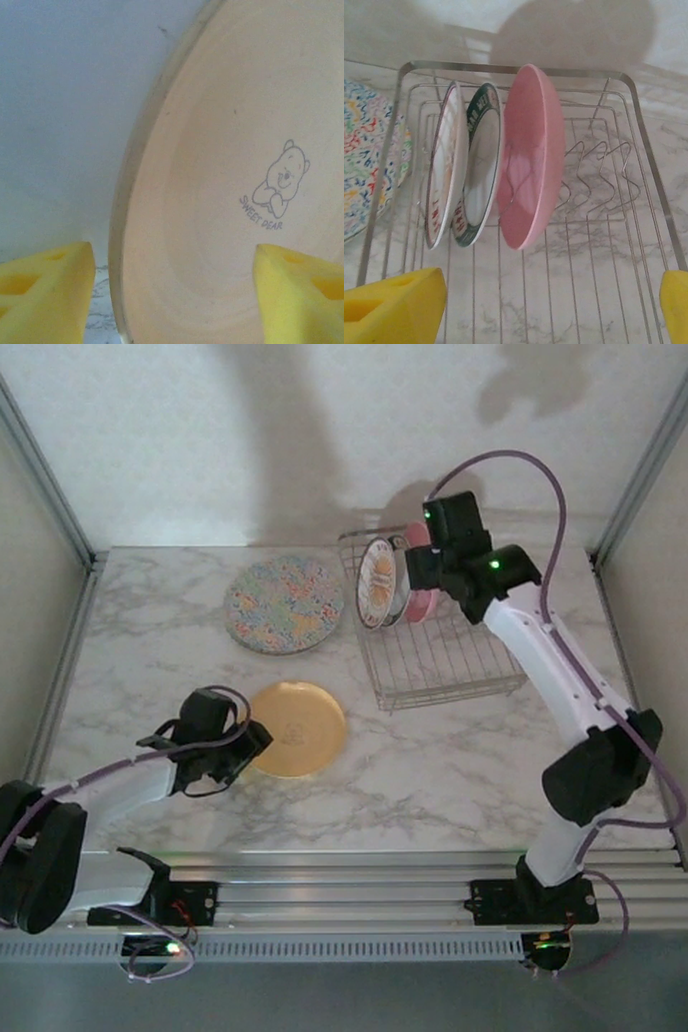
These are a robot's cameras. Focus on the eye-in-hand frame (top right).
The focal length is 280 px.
lateral correction for the maroon-rimmed plate at (439, 168) ... Left
forward distance from the jaw tips along the approach axis to the maroon-rimmed plate at (439, 168) ... 269 mm
